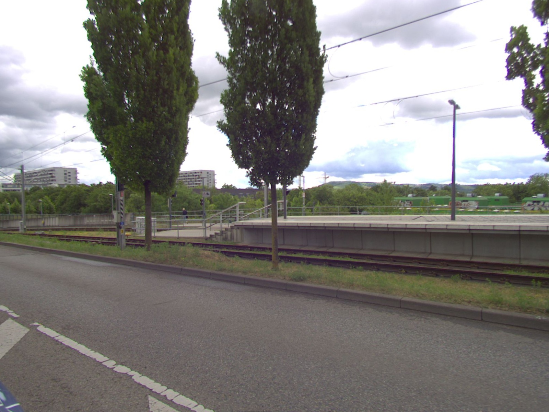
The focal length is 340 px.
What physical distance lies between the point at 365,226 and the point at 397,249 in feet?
4.58

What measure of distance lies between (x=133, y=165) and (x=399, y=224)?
29.2 feet

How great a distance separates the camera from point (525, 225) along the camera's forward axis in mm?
9762

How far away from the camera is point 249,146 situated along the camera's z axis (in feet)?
25.7

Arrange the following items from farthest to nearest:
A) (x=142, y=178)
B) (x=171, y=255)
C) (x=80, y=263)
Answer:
(x=142, y=178) > (x=80, y=263) > (x=171, y=255)

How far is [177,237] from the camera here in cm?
1946

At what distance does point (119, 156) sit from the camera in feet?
34.8

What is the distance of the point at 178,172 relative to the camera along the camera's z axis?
39.7 ft

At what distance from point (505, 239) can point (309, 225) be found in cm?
633

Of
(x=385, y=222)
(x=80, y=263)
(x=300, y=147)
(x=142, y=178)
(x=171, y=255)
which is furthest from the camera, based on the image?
(x=385, y=222)

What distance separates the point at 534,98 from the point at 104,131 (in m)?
10.9

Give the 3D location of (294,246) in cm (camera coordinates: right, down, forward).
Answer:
(83, 164, 1446)

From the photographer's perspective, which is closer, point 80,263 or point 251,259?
point 80,263

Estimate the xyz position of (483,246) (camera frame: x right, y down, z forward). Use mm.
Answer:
(6440, 1217, 10936)

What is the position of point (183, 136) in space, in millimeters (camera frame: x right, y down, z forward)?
(-3156, -2317, 11642)

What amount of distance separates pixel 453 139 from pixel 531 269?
17.9ft

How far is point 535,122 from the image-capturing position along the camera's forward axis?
19.0 feet

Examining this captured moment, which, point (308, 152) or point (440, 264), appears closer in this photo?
point (308, 152)

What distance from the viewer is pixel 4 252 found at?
1345 cm

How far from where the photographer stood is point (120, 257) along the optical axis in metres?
9.78

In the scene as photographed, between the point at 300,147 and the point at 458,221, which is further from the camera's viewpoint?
the point at 458,221

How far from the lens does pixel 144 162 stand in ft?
35.4

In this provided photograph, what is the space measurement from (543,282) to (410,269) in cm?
274
